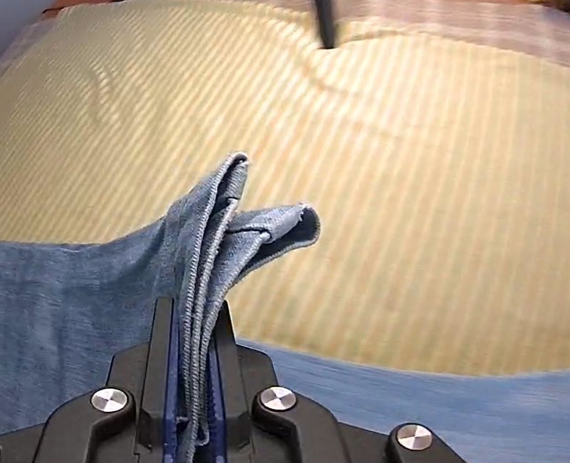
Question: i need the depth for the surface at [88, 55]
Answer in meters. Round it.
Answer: I'd say 0.38 m.

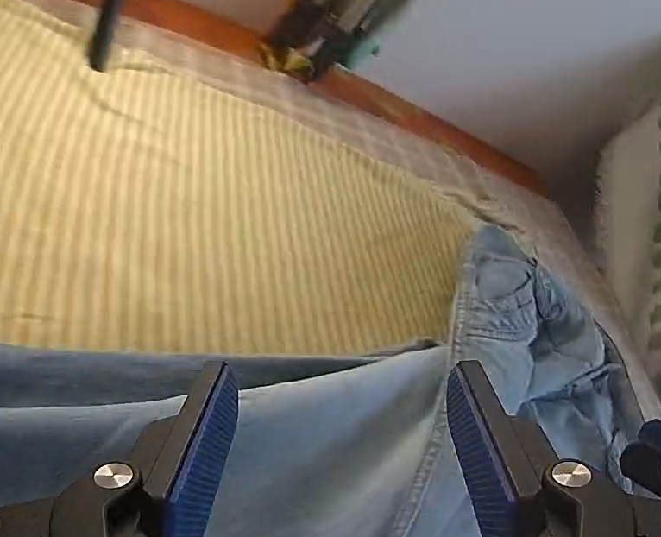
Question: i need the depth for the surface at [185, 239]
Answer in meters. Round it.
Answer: I'd say 0.31 m.

